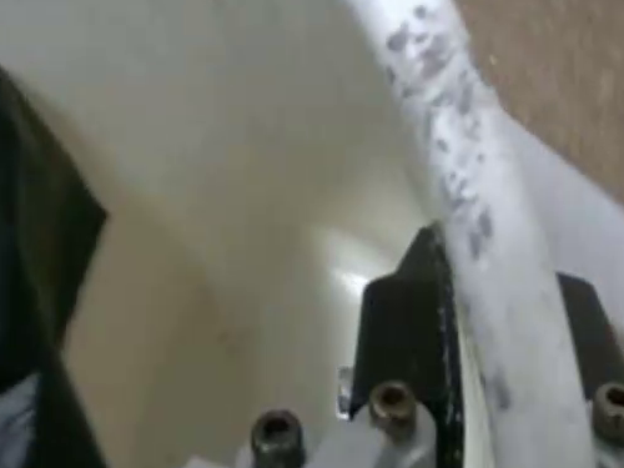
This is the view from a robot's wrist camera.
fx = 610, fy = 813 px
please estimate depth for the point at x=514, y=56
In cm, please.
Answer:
Roughly 38.4 centimetres.
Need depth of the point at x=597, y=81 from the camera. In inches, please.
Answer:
Its depth is about 14.4 inches.
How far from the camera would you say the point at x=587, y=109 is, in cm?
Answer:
The camera is 36.3 centimetres from the point at x=587, y=109.
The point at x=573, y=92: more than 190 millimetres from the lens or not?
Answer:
Yep
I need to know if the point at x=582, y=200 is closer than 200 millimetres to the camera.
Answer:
Nope
